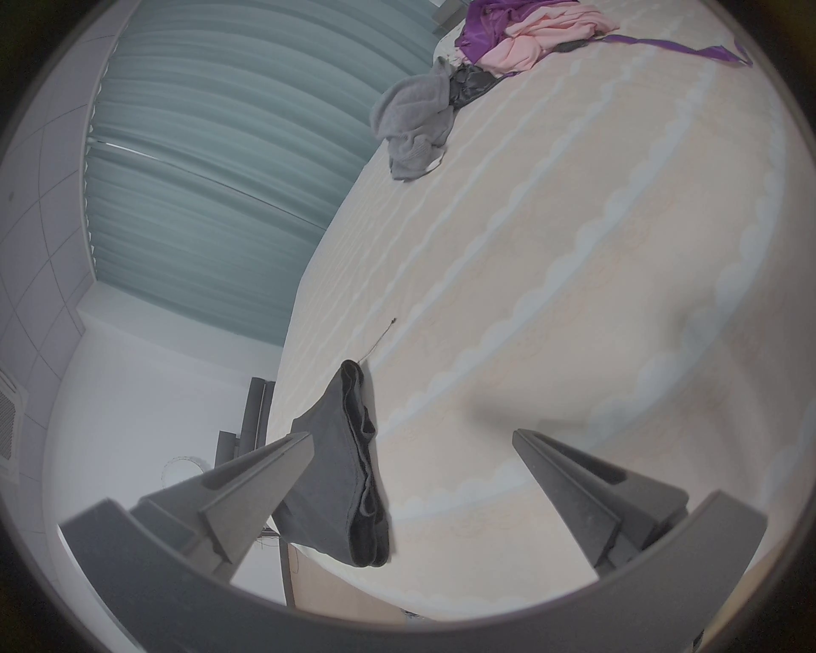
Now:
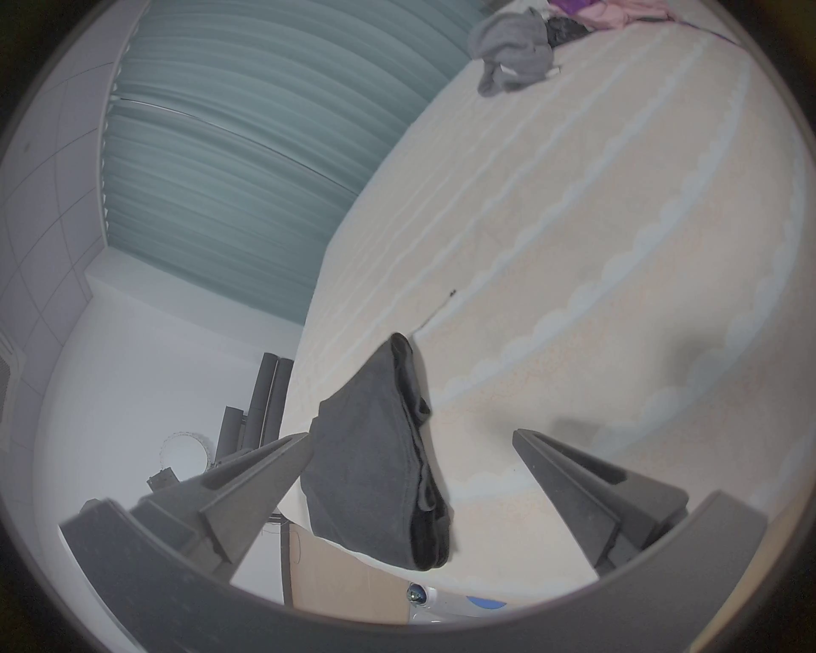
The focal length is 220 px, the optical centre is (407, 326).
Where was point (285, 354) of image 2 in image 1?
[271, 377]
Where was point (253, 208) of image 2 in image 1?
[230, 245]
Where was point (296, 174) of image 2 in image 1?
[266, 212]
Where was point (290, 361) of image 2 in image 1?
[273, 383]
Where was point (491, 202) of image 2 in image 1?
[355, 333]
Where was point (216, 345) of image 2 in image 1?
[206, 372]
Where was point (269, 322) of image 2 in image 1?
[254, 348]
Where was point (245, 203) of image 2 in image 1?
[223, 241]
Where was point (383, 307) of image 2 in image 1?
[311, 386]
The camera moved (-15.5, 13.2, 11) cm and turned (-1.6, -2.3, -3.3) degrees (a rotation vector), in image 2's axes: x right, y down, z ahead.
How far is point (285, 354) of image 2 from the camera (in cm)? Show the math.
In image 1: (271, 377)
Lens distortion: too large to triangulate
Depth by eye ≈ 215.3 cm
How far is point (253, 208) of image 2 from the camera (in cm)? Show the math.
In image 1: (230, 245)
Lens distortion: too large to triangulate
Depth by eye ≈ 136.4 cm
